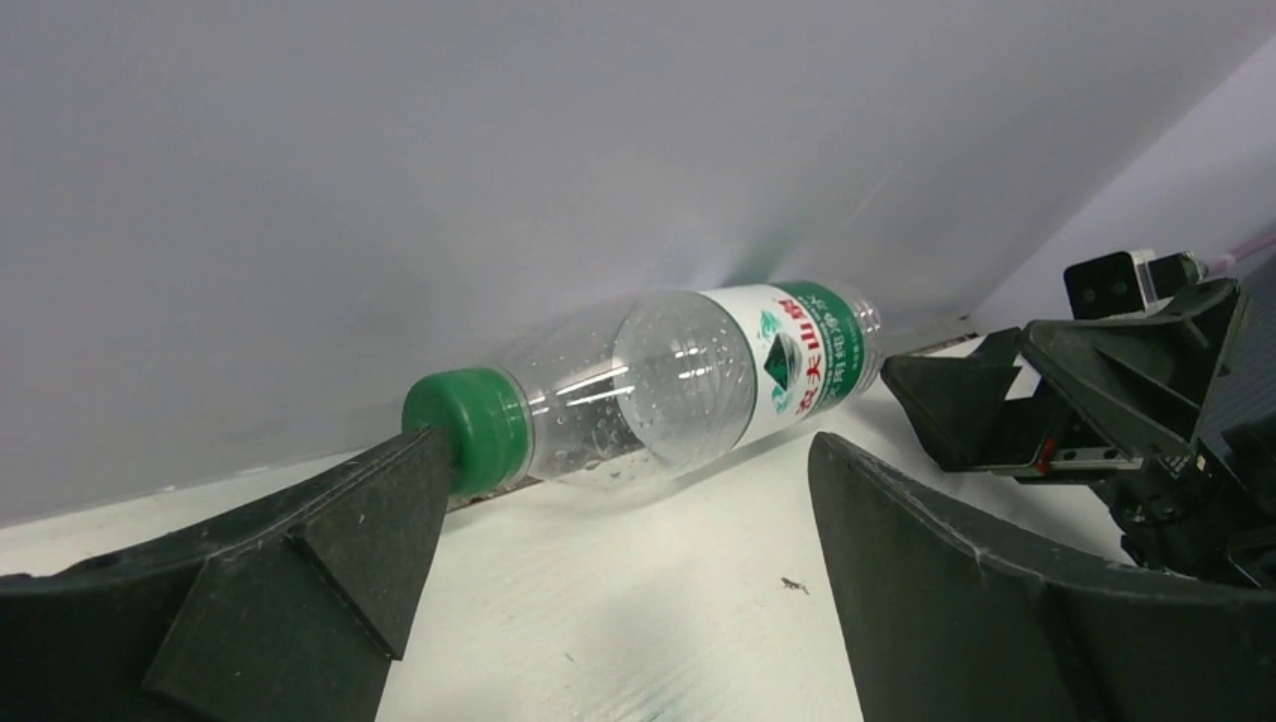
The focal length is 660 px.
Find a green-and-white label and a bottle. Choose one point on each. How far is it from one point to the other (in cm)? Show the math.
Green-and-white label: pixel (795, 319), depth ~ 24.7 cm
Bottle: pixel (667, 376), depth ~ 20.6 cm
Offset in the image plane ~ 5.4 cm
Depth offset = 24.7 - 20.6 = 4.1 cm
Distance = sqrt(offset in the image plane**2 + depth offset**2) = sqrt(5.4**2 + 4.1**2) = 6.8 cm
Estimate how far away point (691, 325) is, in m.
0.218
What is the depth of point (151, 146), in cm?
10.7
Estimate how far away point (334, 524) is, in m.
0.096
